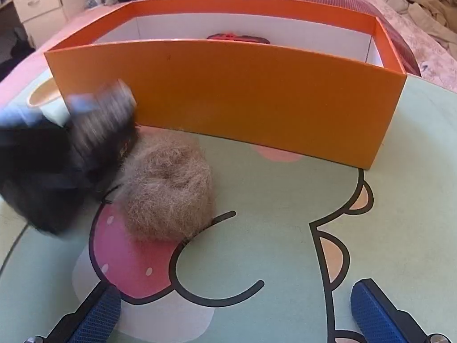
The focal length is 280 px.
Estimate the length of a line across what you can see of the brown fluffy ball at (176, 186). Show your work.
True size ~ 3.9 cm
Opposite edges: (120, 186), (213, 186)
Apparent size = 213 - 120 = 93 px
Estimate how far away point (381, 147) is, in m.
0.158
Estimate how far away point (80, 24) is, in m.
0.808
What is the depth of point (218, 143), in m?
0.163
